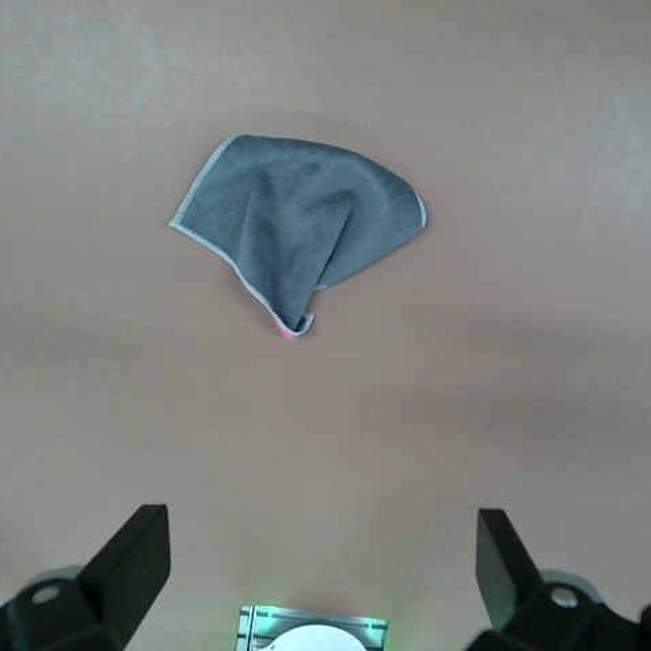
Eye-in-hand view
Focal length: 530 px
In the tool frame, the up-or-down offset from the tool line to the towel at column 300, row 213 is 13.2 cm up.
Compared with the fingertips, the towel at column 300, row 213 sits off to the side by 4.9 cm left.
Relative to the camera, the towel at column 300, row 213 sits at a depth of 53.6 cm.
